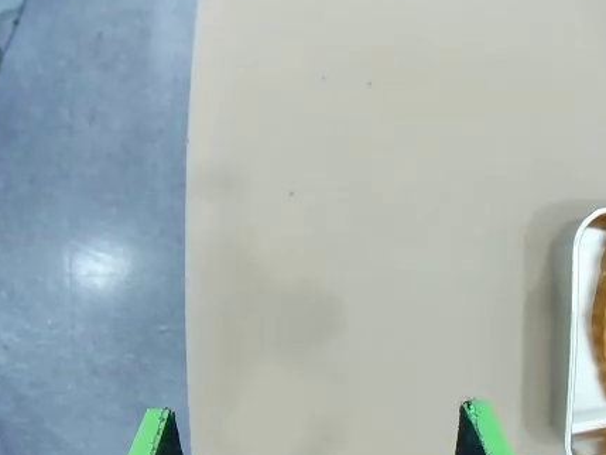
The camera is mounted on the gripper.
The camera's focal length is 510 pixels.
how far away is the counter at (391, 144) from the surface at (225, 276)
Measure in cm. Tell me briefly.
roughly 15.0 cm
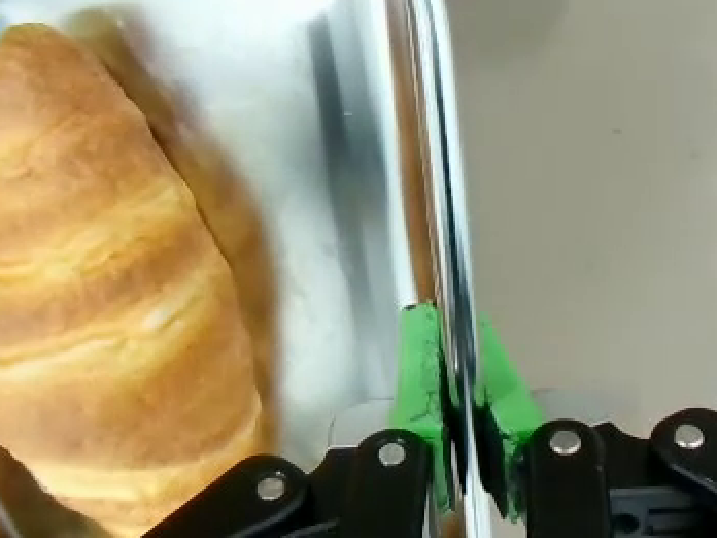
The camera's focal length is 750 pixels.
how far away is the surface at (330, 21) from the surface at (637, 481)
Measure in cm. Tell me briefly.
roughly 9.9 cm
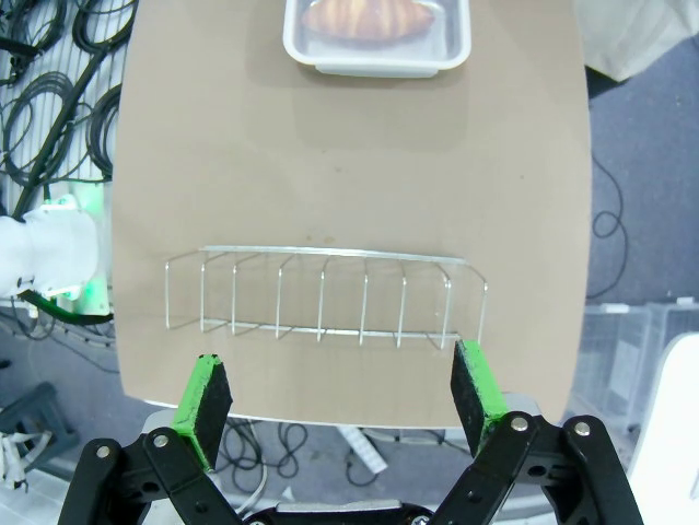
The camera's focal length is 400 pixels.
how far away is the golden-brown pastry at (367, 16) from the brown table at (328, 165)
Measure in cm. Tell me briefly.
roughly 17.8 cm
